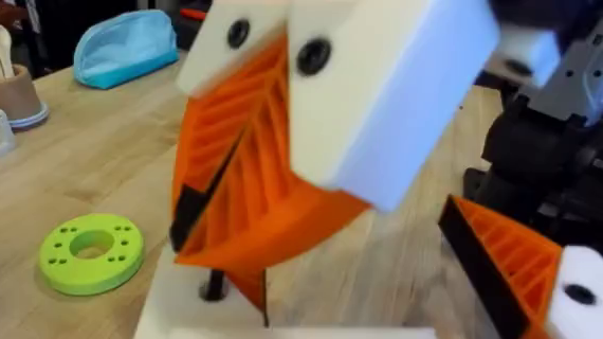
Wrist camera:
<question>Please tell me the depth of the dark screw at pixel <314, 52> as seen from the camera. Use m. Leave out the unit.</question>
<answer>0.110</answer>
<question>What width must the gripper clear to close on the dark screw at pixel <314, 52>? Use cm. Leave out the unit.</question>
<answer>1.1</answer>
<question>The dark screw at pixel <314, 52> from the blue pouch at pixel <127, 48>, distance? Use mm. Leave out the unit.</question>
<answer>652</answer>
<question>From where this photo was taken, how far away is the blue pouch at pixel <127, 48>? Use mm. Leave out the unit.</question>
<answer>672</answer>
